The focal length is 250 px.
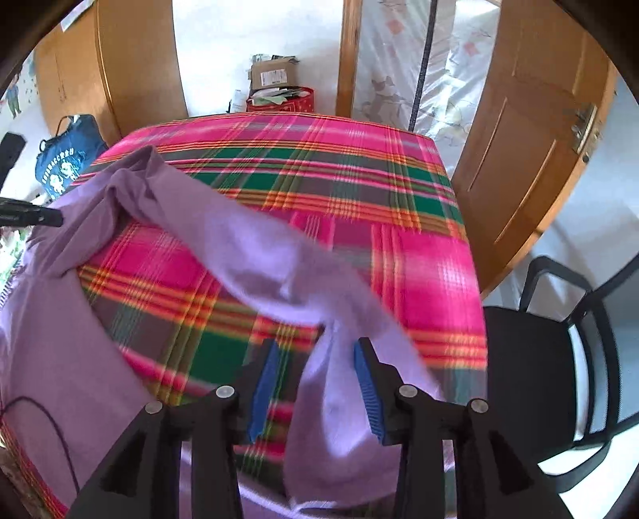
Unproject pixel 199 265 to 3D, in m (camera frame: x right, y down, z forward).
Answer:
(-0.101, -0.013, 0.194)

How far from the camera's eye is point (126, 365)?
0.136m

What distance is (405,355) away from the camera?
136 mm

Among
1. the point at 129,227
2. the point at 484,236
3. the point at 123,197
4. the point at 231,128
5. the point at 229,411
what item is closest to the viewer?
the point at 229,411

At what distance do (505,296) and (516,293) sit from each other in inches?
3.58

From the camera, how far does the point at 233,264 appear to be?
6.83 inches

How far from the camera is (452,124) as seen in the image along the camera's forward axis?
3.767 ft

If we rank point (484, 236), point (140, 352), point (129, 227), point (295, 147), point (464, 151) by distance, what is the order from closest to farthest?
point (140, 352)
point (129, 227)
point (295, 147)
point (484, 236)
point (464, 151)

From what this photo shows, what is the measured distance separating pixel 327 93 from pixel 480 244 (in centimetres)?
105.1

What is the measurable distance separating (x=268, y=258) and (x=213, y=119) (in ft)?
1.458

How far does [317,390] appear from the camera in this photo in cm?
13.1

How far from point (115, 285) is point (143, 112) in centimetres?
127.0

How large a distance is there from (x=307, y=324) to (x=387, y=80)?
1538 mm

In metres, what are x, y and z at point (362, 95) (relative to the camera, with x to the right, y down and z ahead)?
(0.271, -1.108, 1.140)

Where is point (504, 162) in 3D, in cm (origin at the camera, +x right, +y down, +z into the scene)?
(80.1, -50.5, 72.9)

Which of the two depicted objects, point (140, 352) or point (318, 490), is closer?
point (318, 490)

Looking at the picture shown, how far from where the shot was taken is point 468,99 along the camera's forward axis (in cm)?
96.7

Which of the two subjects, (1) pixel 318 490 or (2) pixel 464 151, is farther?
(2) pixel 464 151

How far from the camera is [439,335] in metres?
0.163

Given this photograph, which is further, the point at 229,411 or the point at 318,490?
the point at 318,490

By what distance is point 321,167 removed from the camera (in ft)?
0.930

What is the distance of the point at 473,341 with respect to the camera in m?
0.161
